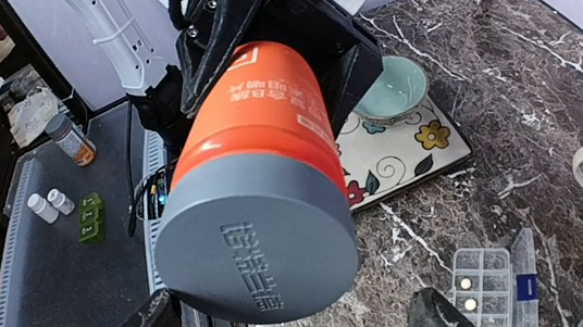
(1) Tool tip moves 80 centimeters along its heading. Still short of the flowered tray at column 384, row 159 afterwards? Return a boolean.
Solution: false
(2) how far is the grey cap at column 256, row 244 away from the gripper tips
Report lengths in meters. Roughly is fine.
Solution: 0.03 meters
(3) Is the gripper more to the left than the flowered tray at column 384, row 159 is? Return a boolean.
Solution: true
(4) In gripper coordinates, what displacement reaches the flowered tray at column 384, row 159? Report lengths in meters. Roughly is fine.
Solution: 0.12 meters to the right, 0.17 meters down, 0.36 meters forward
